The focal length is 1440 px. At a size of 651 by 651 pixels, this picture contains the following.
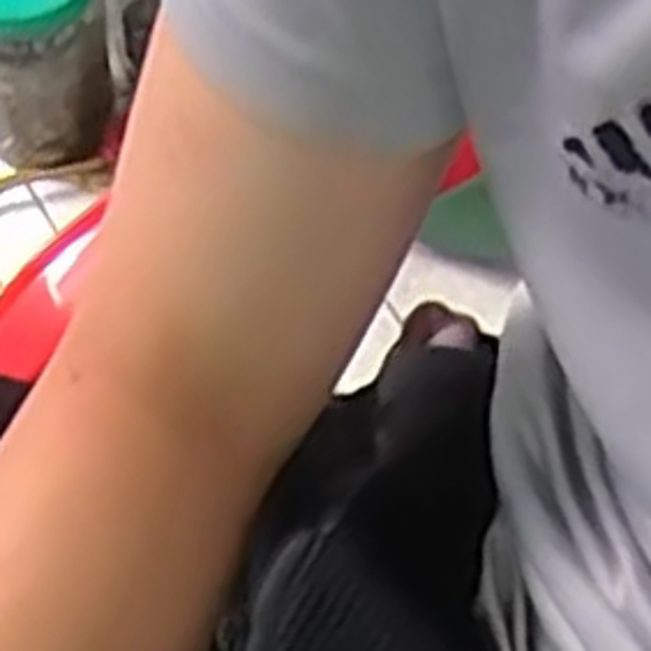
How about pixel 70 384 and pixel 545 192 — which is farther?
pixel 70 384

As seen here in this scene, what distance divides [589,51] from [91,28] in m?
0.897

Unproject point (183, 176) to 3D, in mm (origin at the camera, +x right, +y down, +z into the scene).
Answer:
(-35, -36, 352)

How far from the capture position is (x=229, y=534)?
391 mm

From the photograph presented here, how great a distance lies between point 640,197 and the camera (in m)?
0.304

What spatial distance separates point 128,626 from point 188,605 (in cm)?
1.8

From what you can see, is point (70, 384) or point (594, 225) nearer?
point (594, 225)

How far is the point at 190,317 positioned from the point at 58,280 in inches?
5.07

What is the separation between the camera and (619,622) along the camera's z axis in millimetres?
392

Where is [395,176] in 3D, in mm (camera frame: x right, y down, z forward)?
(16, -35, 353)

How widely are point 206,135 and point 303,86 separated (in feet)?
0.093

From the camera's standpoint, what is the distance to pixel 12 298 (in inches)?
19.19

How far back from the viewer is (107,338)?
0.377 m

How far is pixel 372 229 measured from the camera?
0.360 meters

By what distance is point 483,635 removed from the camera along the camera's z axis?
42.5cm

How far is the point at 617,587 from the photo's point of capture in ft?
1.292

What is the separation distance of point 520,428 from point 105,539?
0.438 ft

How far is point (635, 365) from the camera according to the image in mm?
342

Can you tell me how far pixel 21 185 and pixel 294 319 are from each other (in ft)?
2.752

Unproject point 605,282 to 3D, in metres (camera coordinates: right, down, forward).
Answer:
(0.062, -0.009, 0.333)
